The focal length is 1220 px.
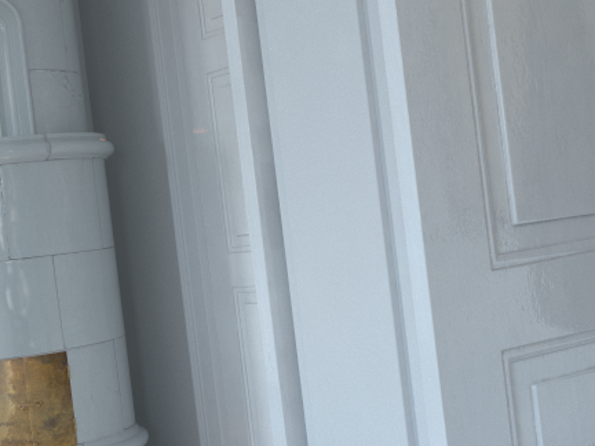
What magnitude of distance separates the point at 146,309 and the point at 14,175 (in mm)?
907

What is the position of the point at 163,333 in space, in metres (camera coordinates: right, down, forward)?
(-0.50, 0.41, 4.56)

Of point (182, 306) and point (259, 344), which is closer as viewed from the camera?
point (259, 344)

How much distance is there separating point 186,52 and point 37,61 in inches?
19.6

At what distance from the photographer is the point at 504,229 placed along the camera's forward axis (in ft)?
5.62

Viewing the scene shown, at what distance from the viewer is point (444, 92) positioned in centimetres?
165

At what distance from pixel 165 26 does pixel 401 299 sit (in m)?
2.72

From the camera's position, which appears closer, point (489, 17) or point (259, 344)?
point (489, 17)

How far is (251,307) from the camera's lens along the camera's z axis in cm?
400

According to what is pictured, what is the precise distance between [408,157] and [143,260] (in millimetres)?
3100

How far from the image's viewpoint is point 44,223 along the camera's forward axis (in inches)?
157

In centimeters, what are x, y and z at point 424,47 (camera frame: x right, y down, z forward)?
(17, -23, 163)

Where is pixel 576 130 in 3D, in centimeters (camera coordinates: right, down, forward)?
(41, -14, 181)

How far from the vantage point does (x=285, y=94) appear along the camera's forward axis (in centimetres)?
183

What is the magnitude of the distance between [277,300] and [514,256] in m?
0.39

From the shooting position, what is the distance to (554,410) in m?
1.74

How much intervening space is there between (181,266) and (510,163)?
2682 millimetres

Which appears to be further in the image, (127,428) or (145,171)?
(145,171)

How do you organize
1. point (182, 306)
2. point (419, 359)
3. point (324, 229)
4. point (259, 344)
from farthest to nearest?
point (182, 306) → point (259, 344) → point (324, 229) → point (419, 359)

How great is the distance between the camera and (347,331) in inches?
69.5

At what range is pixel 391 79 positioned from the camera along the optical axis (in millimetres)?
1624

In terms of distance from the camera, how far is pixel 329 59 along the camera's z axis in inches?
68.4

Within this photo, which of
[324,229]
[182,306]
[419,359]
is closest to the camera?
[419,359]
